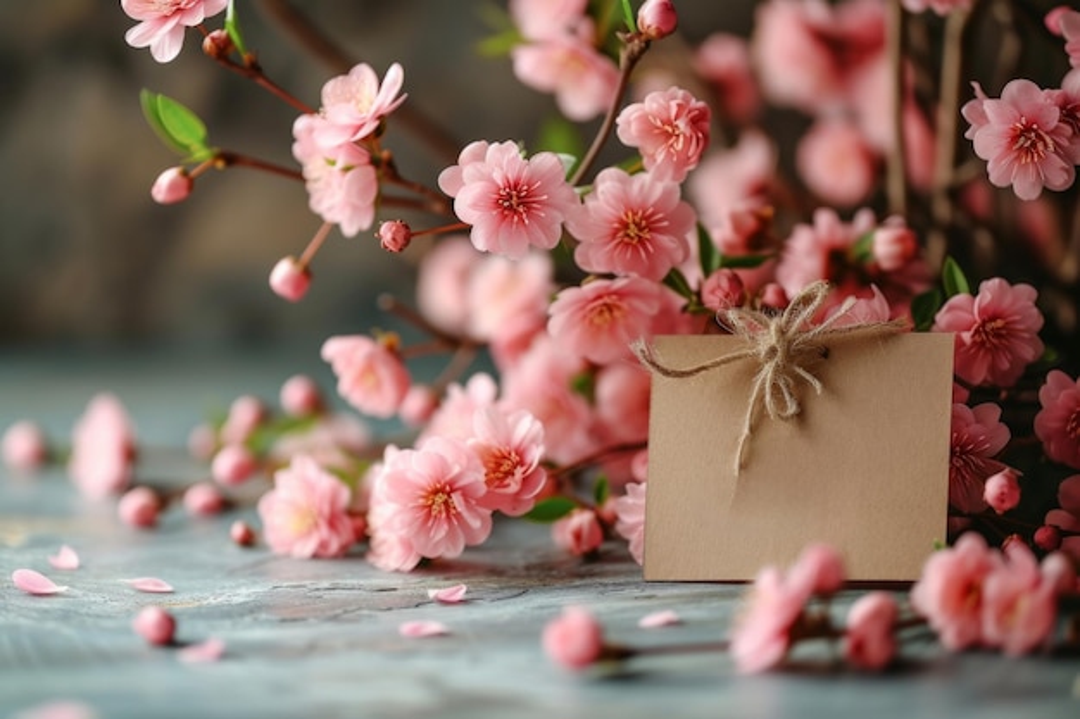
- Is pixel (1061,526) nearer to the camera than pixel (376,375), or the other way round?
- pixel (1061,526)
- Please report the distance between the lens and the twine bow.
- around 547 mm
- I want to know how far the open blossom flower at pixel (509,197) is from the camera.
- around 549 mm
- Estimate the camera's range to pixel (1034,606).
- around 480 mm
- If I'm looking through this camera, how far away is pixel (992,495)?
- around 545 mm
